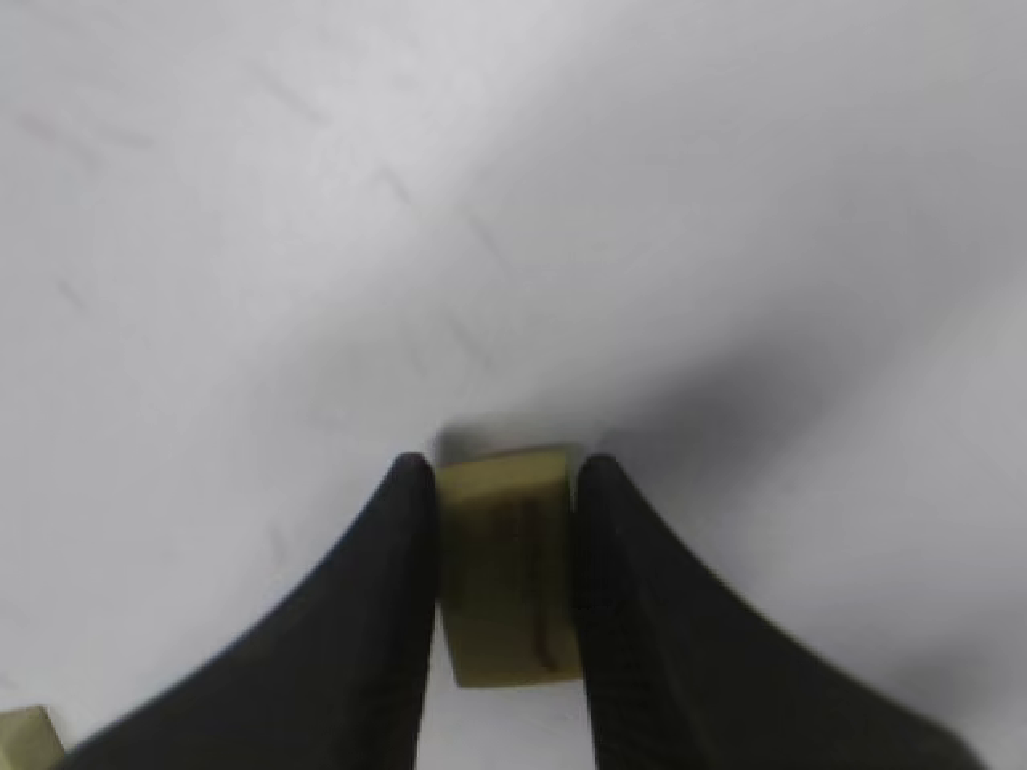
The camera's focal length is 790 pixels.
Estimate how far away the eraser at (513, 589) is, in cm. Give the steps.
Physical size ≈ 3.6 cm
Opposite edges: (508, 453), (518, 685)
Size in the image = √((518 - 508)² + (685 - 453)²) = 232 px
Depth = focal length · physical size / size in the image = 790 · 3.6 / 232 = 12.3 cm
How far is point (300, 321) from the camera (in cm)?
12.3
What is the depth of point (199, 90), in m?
0.112
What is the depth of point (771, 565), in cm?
13.3
